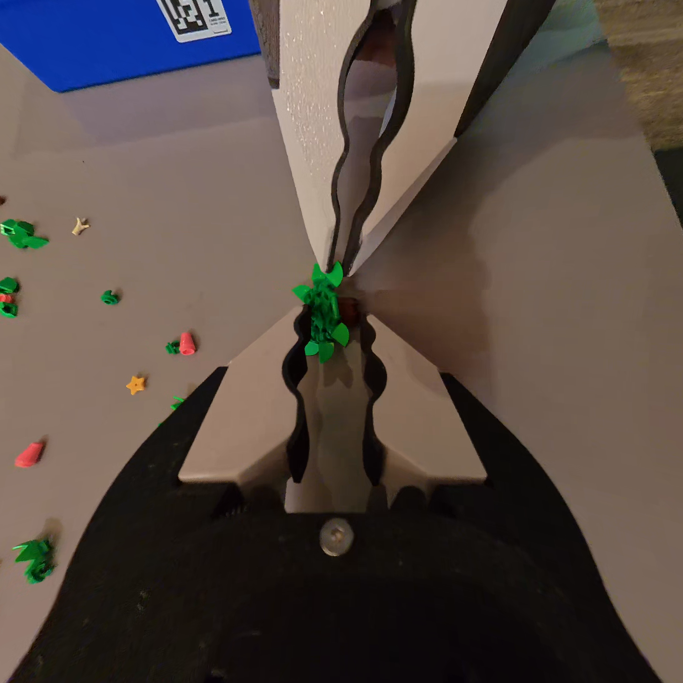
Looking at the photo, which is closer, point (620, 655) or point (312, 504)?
point (620, 655)

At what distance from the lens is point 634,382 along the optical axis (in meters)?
0.140

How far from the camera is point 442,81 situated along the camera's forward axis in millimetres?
89

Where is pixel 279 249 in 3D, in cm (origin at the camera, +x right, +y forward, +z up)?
(-3.8, 17.6, 5.7)

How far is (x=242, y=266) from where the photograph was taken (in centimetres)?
17.5

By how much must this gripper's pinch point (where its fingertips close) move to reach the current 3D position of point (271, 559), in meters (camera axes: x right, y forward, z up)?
(-0.012, -0.105, -0.050)

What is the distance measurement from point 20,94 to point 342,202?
0.290 m

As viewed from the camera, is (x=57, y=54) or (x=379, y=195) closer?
(x=379, y=195)

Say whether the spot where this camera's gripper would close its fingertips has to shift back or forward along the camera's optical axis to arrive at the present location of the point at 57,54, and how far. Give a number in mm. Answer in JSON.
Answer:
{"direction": "forward", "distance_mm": 51}

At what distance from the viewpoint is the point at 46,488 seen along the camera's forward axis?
0.492 feet

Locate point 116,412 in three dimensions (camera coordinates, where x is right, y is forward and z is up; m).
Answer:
(-0.124, 0.158, -0.039)

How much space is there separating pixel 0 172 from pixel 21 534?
0.250 m

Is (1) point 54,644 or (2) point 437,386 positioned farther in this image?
(2) point 437,386

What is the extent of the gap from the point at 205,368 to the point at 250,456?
109 millimetres

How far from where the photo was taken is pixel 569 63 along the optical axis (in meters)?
0.194

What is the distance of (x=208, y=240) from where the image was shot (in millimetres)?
182

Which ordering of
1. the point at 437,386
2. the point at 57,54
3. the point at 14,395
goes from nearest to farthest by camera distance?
1. the point at 437,386
2. the point at 14,395
3. the point at 57,54

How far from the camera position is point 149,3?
0.185 metres

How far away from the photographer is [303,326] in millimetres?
125

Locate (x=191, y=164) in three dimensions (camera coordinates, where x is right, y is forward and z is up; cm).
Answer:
(-10.4, 19.9, 12.3)

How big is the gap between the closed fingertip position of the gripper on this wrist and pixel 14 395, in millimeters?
195

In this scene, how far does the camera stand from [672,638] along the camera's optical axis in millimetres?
114

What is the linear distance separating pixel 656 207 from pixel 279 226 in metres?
0.218

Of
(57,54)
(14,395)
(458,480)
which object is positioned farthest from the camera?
(57,54)

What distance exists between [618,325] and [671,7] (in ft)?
6.706

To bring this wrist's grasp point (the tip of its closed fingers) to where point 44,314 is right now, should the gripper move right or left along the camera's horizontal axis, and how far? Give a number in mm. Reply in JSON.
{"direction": "left", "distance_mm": 184}

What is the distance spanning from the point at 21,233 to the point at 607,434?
1.180ft
